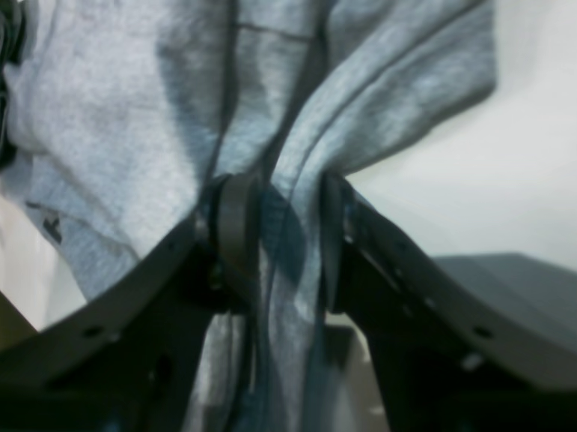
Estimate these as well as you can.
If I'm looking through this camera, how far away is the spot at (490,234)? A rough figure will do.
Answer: Roughly 10 centimeters.
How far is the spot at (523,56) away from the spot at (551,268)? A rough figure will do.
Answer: Somewhere around 7 centimeters.
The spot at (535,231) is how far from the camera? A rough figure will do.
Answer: I'd say 10 centimeters.
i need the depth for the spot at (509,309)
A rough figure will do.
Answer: The camera is 10 centimeters from the spot at (509,309).
